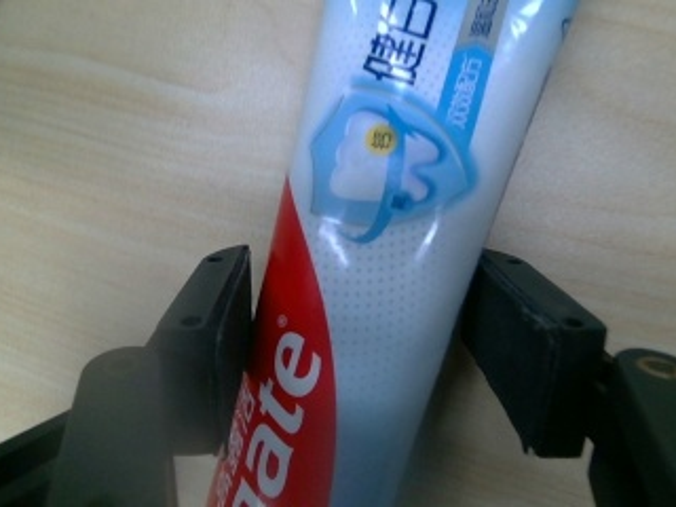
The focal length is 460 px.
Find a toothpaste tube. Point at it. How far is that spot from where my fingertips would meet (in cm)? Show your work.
Where the fingertips would meet: pixel (354, 279), depth ≈ 11.2 cm
Toothpaste tube: pixel (432, 66), depth ≈ 8.4 cm
Forward = object depth - fingertip depth = 8.4 - 11.2 = -2.8 cm
Right of the fingertips ≈ 1.2 cm
Down from the fingertips ≈ -4.1 cm
Straight-line distance = sqrt(forward^2 + right^2 + down^2) = sqrt((-2.8)^2 + 1.2^2 + (-4.1)^2) = 5.1 cm
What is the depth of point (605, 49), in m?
0.101
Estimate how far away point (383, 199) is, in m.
0.085
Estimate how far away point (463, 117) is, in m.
0.084
